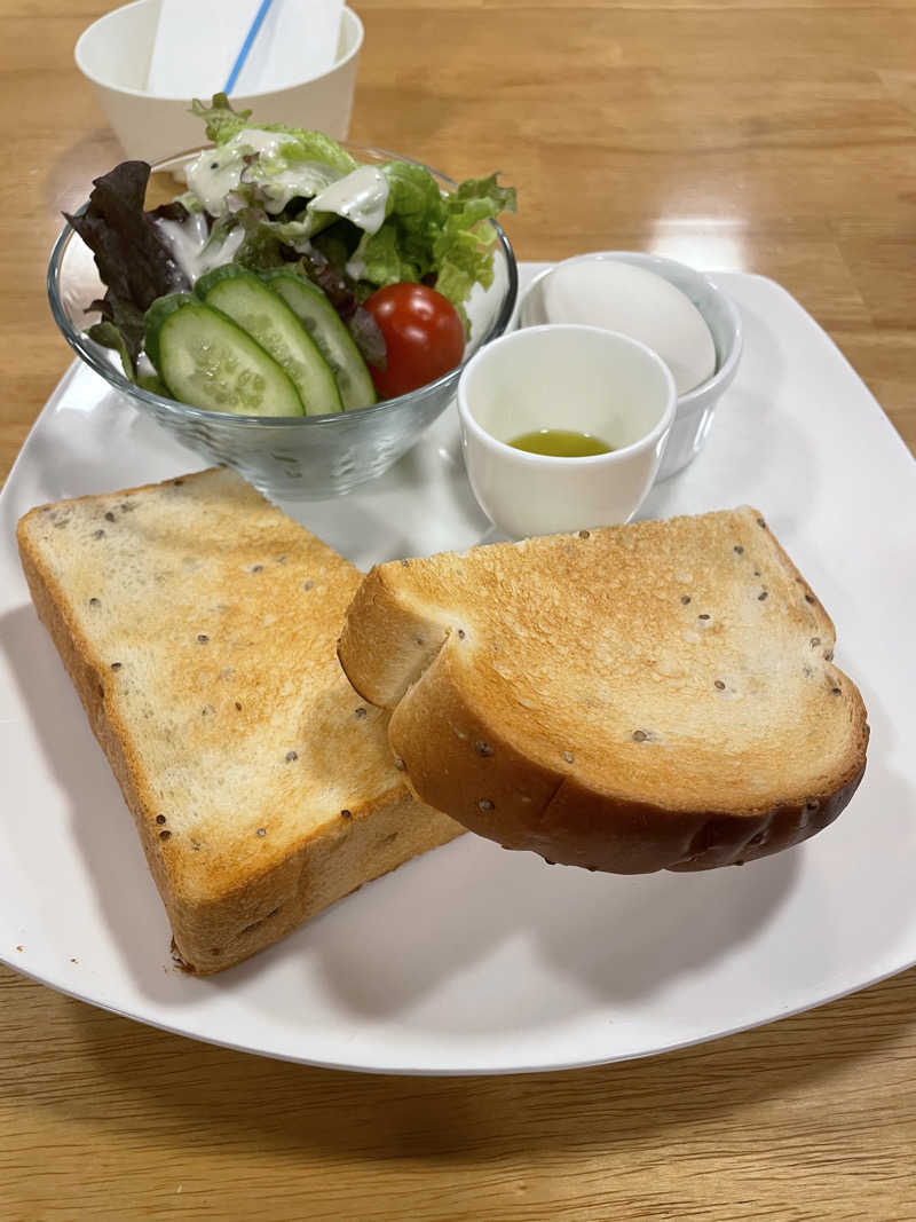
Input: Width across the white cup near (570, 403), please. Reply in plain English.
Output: The physical width of the white cup near (570, 403) comes out to 59 millimetres.
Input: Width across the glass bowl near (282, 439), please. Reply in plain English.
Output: The physical width of the glass bowl near (282, 439) comes out to 106 millimetres.
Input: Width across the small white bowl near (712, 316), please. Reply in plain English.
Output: The physical width of the small white bowl near (712, 316) comes out to 61 millimetres.
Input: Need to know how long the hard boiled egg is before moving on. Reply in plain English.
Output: The longest side of the hard boiled egg is approximately 53 millimetres.
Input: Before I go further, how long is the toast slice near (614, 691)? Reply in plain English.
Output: A ruler laid along the toast slice near (614, 691) would read about 123 millimetres.
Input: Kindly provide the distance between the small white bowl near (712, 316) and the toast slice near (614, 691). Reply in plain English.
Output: The small white bowl near (712, 316) and the toast slice near (614, 691) are 150 millimetres apart.
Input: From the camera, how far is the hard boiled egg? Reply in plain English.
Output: Relative to the camera, the hard boiled egg sits at a depth of 455 millimetres.
